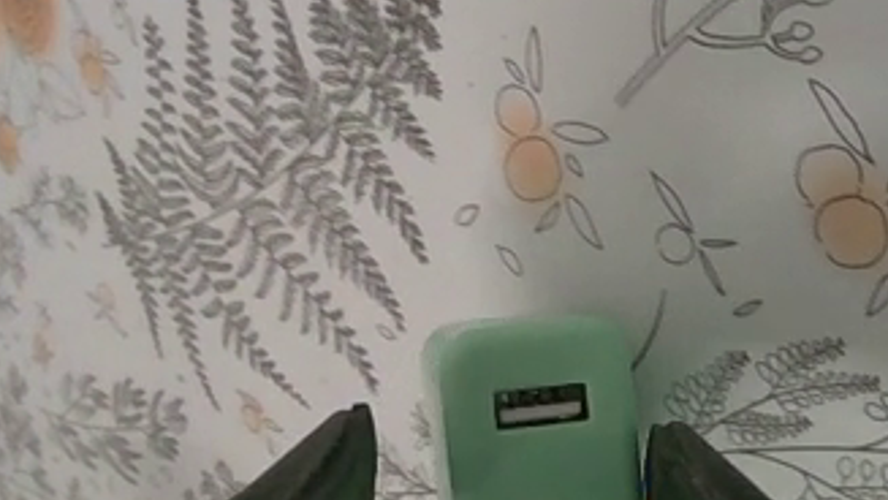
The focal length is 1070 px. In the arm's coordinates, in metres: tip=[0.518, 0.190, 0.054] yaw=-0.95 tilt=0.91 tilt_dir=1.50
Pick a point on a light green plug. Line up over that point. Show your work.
Light green plug: at (530, 471)
Where the gripper would land: (508, 440)
Offset right in the picture ≈ 0.003 m
Offset up in the picture ≈ -0.004 m
Picture right, in the arm's axes = (cos(yaw), sin(yaw)) = (cos(-0.95), sin(-0.95)) = (0.582, -0.813)
Picture up, in the arm's axes = (-sin(yaw), cos(yaw)) = (0.813, 0.582)
Move = offset right × picture right + offset up × picture up = 0.003 × (0.582, -0.813) + (-0.004) × (0.813, 0.582) = (-0.002, -0.005) m
Goal = tip + move = (0.518, 0.190) + (-0.002, -0.005) = (0.516, 0.185) m
Length of the move = √((-0.002)² + (-0.005)²) = 0.005 m
Lined up to begin with (within 0.02 m)? 0.005 < 0.02, so yes
